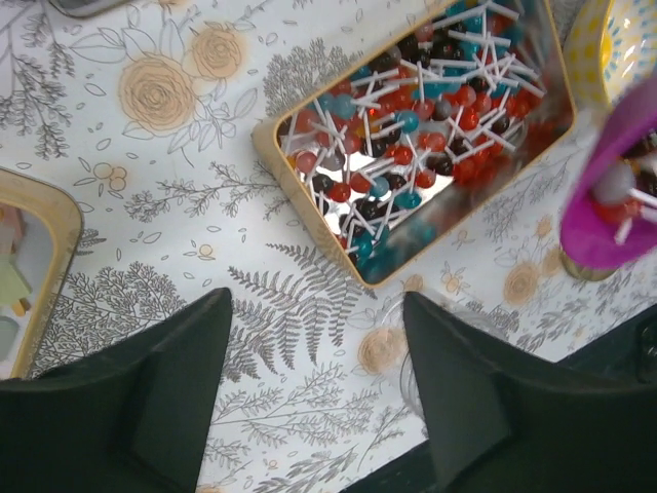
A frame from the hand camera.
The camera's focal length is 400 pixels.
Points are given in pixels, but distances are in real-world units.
### Please estimate how far the spot at pixel 408,62 lies from the spot at pixel 298,328. Reply in plain English.
In the real scene, the spot at pixel 408,62 and the spot at pixel 298,328 are separated by 7.6 inches, point to point.

### Please estimate how far the spot at pixel 267,211 lies from the spot at pixel 583,129. Reply in plain English.
In the real scene, the spot at pixel 267,211 and the spot at pixel 583,129 are separated by 11.2 inches, point to point.

### Please estimate how far the spot at pixel 97,287 lies from the spot at pixel 464,46. Reply in plain English.
In the real scene, the spot at pixel 97,287 and the spot at pixel 464,46 are separated by 11.0 inches, point to point.

### please estimate depth for the spot at pixel 267,211
Reply in plain English.
In this image, the depth of the spot at pixel 267,211 is roughly 10.2 inches.

### which one is more distant the spot at pixel 97,287 or the spot at pixel 461,67
Reply in plain English.
For the spot at pixel 97,287 versus the spot at pixel 461,67, the deeper object is the spot at pixel 461,67.

